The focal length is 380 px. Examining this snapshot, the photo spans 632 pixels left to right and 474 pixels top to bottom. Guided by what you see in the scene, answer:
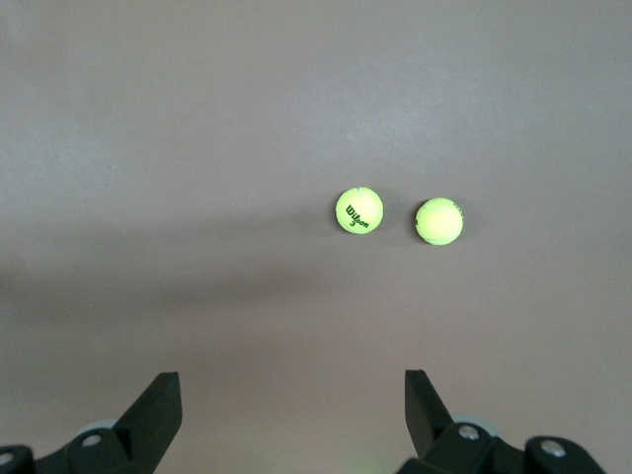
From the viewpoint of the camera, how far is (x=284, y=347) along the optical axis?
631mm

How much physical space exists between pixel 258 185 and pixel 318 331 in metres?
0.254

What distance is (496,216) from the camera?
58.2cm

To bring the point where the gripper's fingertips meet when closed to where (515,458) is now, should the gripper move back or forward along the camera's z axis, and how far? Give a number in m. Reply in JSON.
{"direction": "back", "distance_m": 0.064}

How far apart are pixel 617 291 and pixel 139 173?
770 millimetres

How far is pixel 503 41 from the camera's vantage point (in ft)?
1.756

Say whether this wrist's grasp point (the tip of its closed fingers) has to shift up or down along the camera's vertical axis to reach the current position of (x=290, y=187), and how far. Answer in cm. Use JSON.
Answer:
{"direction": "up", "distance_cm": 13.8}

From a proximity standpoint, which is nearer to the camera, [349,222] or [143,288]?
[349,222]

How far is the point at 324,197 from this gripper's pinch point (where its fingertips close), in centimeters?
43.8

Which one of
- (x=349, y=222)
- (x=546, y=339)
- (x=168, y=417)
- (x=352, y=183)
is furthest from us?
(x=546, y=339)

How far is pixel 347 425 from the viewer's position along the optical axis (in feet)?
2.152

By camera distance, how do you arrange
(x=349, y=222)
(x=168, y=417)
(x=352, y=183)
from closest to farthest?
(x=168, y=417) < (x=349, y=222) < (x=352, y=183)

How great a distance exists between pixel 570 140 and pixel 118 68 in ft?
2.210

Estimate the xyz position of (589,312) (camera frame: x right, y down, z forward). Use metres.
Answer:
(0.434, 0.119, 0.607)

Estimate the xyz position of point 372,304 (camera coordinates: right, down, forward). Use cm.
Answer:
(8.7, 10.6, 61.4)

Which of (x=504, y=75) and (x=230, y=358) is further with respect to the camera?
(x=230, y=358)

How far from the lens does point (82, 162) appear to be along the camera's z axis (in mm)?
582

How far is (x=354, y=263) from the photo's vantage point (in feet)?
1.975

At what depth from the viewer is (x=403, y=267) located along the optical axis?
0.601m

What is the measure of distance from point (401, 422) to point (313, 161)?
46.3cm

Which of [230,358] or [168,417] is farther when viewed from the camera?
[230,358]

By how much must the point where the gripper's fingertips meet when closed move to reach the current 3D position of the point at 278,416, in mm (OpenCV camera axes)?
(-57, 247, 492)

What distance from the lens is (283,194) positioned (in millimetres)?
584

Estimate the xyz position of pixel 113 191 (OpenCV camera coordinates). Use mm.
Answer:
(-319, -74, 590)

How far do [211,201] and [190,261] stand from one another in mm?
102

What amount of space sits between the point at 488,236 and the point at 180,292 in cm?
49.6

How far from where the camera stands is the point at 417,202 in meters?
0.581
